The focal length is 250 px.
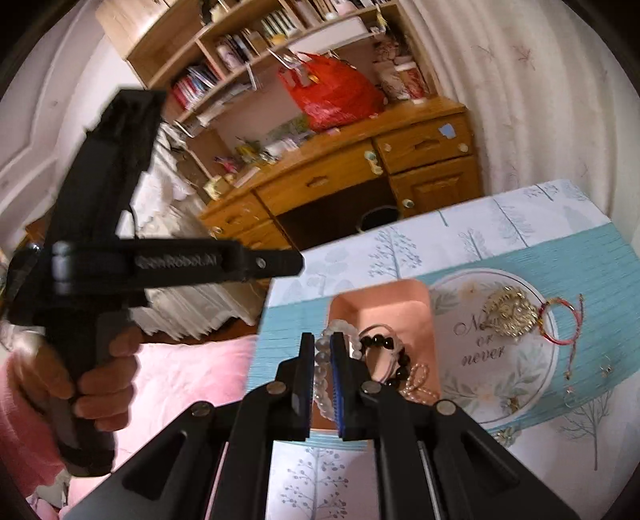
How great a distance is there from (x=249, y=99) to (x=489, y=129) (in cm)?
116.9

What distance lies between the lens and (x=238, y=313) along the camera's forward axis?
1.364m

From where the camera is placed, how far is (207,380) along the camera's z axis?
58.1 cm

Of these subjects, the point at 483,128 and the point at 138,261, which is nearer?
the point at 138,261

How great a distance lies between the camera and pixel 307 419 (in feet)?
0.228

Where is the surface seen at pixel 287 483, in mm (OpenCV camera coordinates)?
(-40, 250, 214)

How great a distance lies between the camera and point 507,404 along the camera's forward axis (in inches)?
6.62

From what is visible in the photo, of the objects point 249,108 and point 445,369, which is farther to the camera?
point 249,108

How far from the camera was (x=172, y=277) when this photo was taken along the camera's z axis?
7.5 cm

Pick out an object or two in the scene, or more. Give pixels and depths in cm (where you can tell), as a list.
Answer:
- black bead bracelet (384, 344)
- round printed mat (492, 360): 20.7 cm
- pink tray (384, 304): 32.6 cm
- red string bracelet (560, 320)
- gold brooch (508, 312): 22.4 cm
- white bead bracelet (322, 372)

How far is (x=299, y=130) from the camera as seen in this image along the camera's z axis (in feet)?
3.872

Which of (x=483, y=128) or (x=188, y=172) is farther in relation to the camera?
(x=188, y=172)

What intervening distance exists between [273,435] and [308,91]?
0.992m

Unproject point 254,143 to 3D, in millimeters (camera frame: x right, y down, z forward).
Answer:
(-387, -769, 1245)

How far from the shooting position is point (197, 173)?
1.113 metres

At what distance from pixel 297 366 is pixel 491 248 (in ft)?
1.105

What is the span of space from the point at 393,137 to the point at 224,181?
2.412ft

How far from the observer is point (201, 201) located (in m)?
1.150
